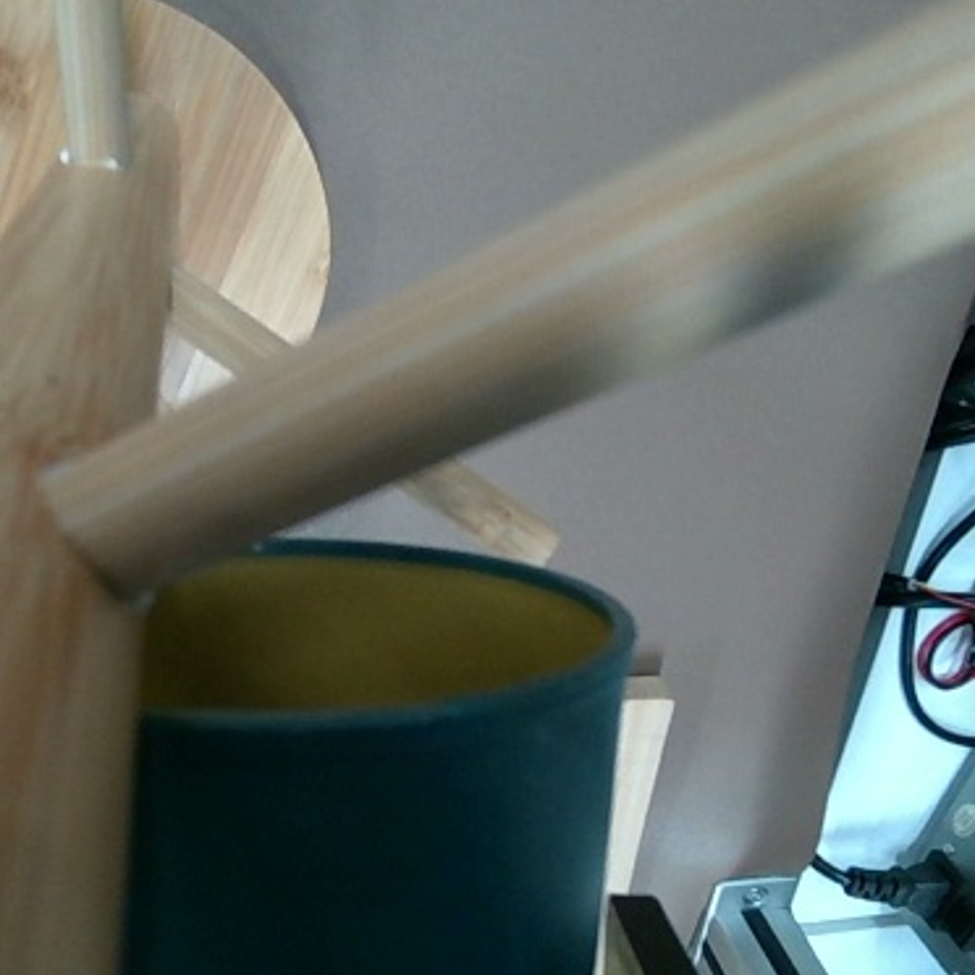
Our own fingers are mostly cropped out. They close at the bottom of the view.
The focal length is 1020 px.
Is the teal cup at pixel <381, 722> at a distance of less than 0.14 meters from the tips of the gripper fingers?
yes
